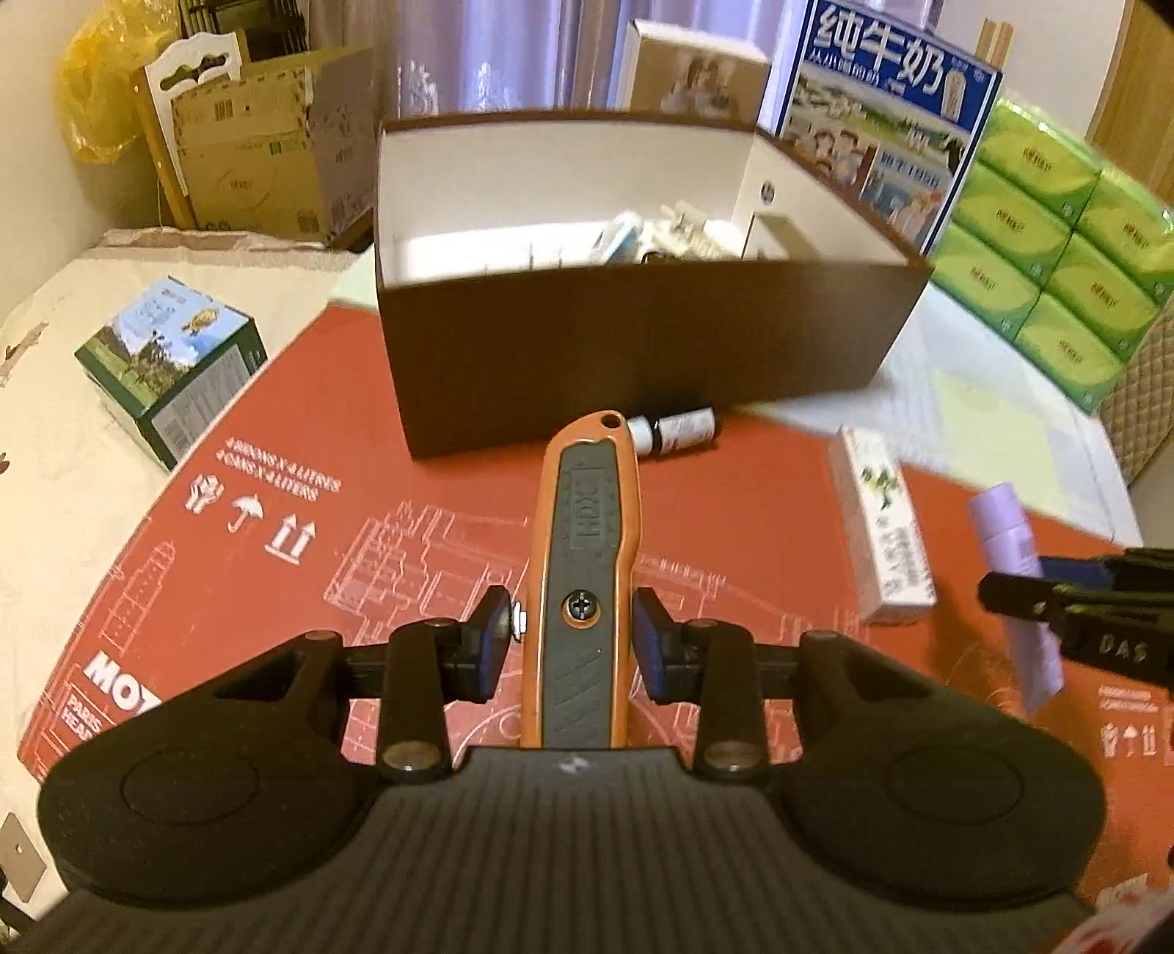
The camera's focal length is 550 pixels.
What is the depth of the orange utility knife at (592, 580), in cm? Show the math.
Actual size ≈ 2.9 cm
Edge pixels: (527, 577), (632, 583)
Size in pixels = √((632 - 527)² + (583 - 577)²) = 105 px
Distance from the camera = focal length · actual size / size in pixels = 550 · 2.9 / 105 = 15.2 cm
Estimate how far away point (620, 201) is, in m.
0.463
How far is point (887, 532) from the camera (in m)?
0.271
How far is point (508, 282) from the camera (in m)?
0.224
